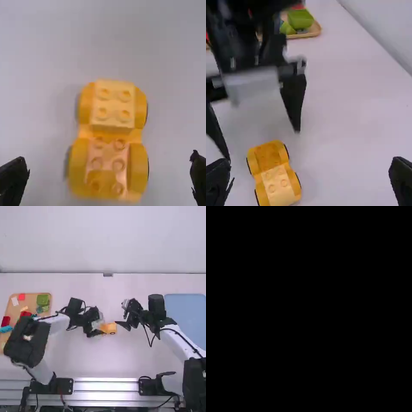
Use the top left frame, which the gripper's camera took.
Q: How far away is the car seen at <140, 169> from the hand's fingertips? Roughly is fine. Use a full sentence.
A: The car seen at <140, 169> sits 4 cm from the gripper's fingertips.
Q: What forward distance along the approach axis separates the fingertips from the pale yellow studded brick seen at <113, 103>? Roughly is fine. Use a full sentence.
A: The fingertips would draw even with the pale yellow studded brick seen at <113, 103> after a forward move of 5 cm.
